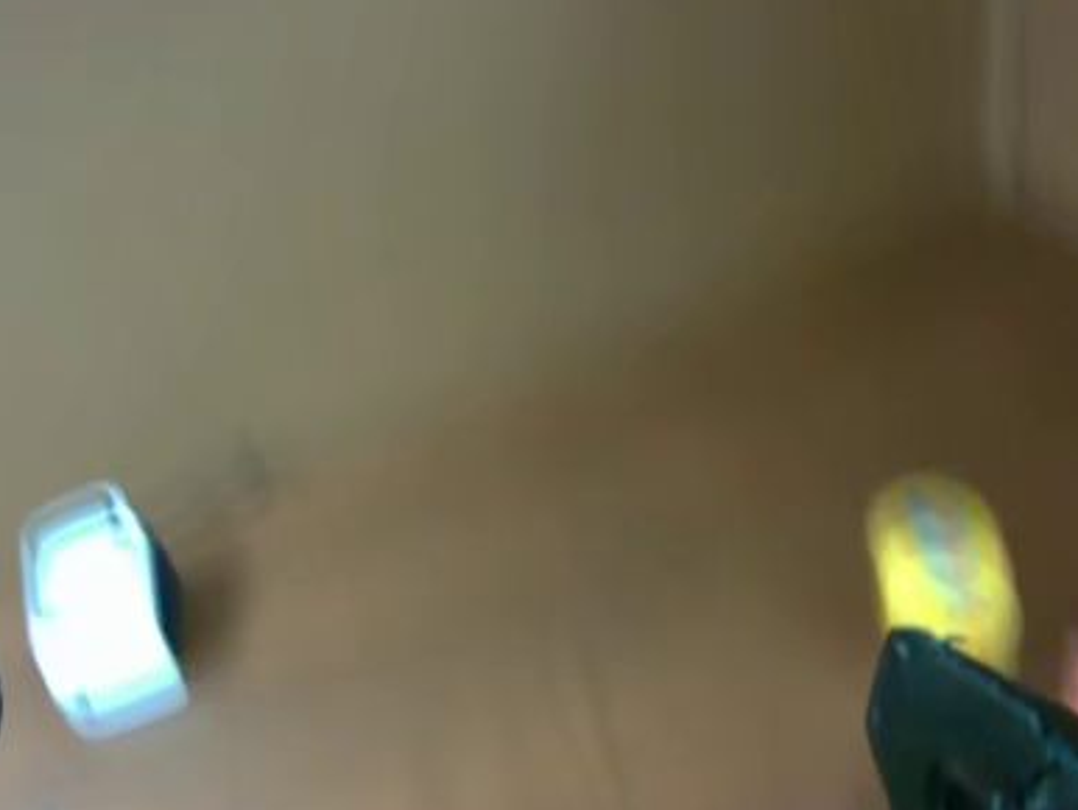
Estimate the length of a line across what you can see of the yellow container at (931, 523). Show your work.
Real span ≈ 7.0 cm
Edge pixels: (880, 590), (1009, 565)
Apparent span = √((1009 - 880)² + (590 - 565)²) = 131 px
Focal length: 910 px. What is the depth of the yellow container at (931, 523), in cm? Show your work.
Distance from the camera = focal length × real span / apparent span = 910 × 7.0 / 131 = 48.6 cm
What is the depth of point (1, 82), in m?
0.584
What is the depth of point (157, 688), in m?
0.638
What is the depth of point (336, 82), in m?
0.637
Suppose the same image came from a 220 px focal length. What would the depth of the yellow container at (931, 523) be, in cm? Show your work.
Distance from the camera = focal length × real span / apparent span = 220 × 7.0 / 131 = 11.8 cm
